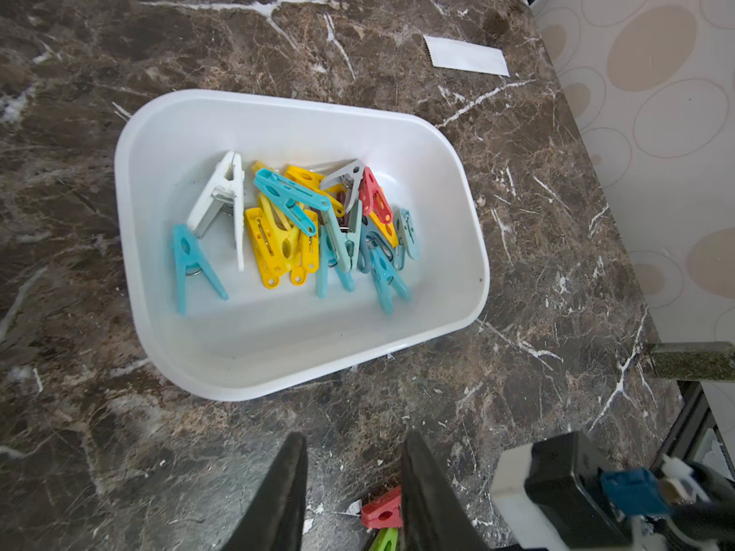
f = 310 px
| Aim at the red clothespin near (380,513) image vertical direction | down |
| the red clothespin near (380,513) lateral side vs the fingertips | right |
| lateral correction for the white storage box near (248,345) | left |
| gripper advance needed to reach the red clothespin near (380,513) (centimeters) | 6.9 |
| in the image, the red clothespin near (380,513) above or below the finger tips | below |
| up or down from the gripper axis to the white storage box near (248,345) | down |
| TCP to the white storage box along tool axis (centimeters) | 11.1 |
